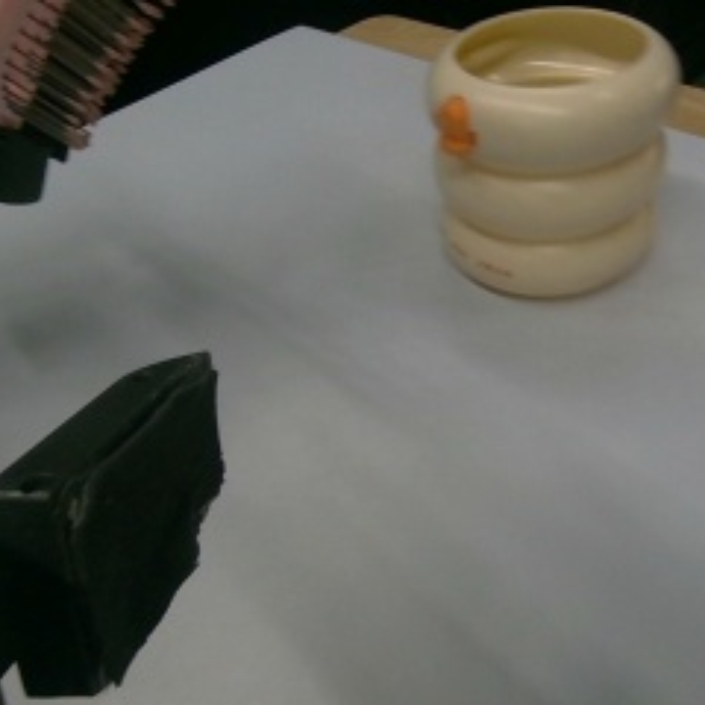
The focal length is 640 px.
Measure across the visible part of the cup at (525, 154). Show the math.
True size ≈ 9.6 cm
Edges: (435, 162), (666, 144)
Size in pixels = √((666 - 435)² + (162 - 144)²) = 232 px
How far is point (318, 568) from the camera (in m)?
0.220
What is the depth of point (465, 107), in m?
0.242
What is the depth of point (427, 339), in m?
0.289
